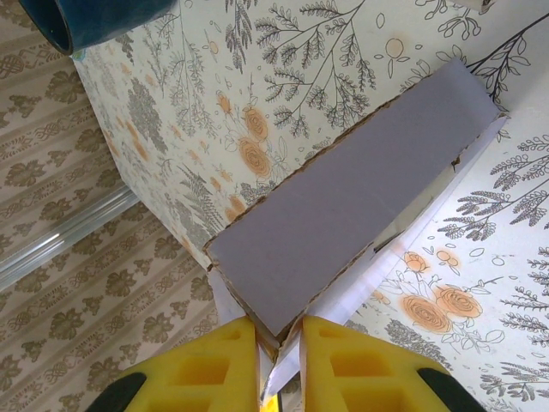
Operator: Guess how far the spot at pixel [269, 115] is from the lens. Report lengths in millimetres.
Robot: Roughly 254 millimetres
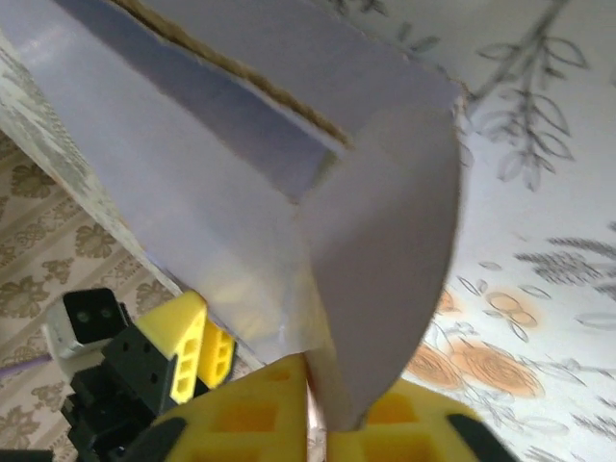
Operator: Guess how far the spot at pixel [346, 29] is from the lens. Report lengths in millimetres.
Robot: Roughly 73 millimetres
